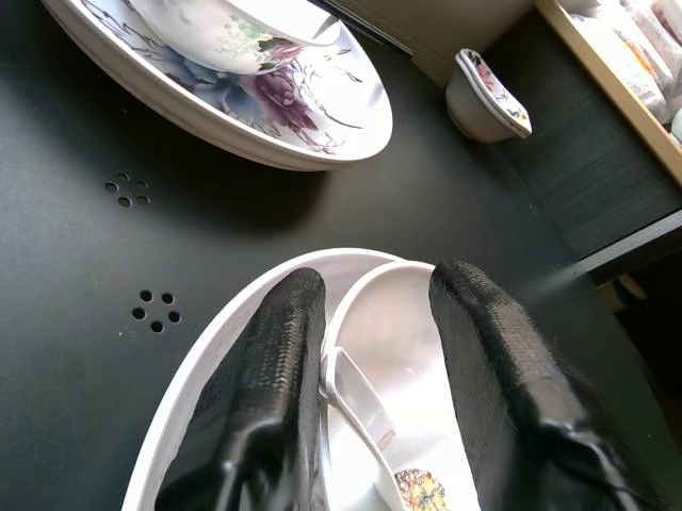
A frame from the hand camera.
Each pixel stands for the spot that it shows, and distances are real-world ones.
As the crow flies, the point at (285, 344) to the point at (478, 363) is 3.2 centimeters.
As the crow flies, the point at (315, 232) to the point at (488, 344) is 16.2 centimeters.
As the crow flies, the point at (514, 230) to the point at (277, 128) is 32.2 centimeters.
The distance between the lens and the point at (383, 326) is 17.4 centimeters.
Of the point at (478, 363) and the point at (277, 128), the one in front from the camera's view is the point at (478, 363).
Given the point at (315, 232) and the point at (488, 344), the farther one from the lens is the point at (315, 232).
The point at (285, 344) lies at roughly 6.9 centimeters from the camera.
